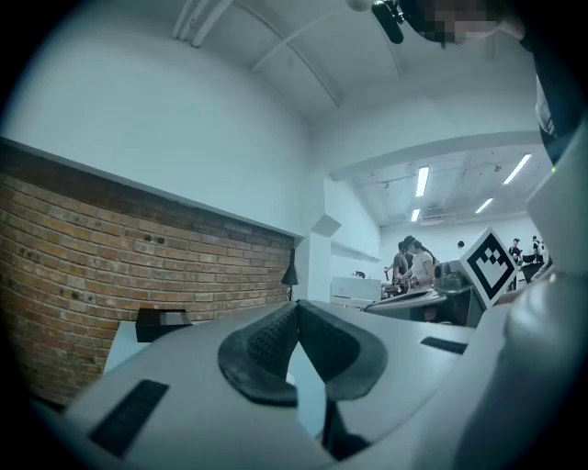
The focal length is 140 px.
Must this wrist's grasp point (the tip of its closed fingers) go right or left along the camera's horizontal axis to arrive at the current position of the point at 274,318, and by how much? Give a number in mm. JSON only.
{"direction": "left", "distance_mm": 21}

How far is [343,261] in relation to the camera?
7.838ft

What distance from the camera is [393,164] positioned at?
1.178m

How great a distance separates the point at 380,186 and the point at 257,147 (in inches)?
125.29

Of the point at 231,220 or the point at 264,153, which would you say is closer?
the point at 231,220

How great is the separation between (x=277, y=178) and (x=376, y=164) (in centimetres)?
102.3

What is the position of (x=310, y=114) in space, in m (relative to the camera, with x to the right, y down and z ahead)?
(0.233, -1.690, 1.612)

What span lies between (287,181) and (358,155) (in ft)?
2.615

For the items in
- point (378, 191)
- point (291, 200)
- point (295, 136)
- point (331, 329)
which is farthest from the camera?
point (378, 191)

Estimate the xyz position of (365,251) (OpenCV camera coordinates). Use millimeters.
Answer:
(1642, 427, 3012)

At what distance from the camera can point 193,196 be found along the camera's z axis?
62.2 cm

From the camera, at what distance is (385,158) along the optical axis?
1.125 m

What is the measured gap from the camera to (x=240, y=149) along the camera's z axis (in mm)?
861

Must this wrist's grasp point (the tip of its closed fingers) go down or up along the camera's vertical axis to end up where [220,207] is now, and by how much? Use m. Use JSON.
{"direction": "up", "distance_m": 0.203}

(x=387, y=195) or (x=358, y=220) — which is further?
(x=387, y=195)

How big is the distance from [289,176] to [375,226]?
13.469 feet

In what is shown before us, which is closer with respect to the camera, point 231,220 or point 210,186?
point 210,186

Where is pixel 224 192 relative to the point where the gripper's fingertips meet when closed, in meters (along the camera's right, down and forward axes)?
(-0.427, -0.297, 0.653)

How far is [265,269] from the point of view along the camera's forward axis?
3.641ft

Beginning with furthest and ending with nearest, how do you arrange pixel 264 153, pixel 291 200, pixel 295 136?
pixel 295 136, pixel 291 200, pixel 264 153

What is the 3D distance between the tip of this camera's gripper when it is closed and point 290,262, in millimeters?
892

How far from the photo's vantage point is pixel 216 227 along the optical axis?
83.6 cm

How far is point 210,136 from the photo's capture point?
2.275 ft

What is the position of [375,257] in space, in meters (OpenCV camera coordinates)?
(2.491, 0.765, 3.903)

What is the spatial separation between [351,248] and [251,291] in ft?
6.220

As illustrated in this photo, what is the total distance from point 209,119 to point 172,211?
2.116 feet

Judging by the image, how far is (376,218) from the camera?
4600mm
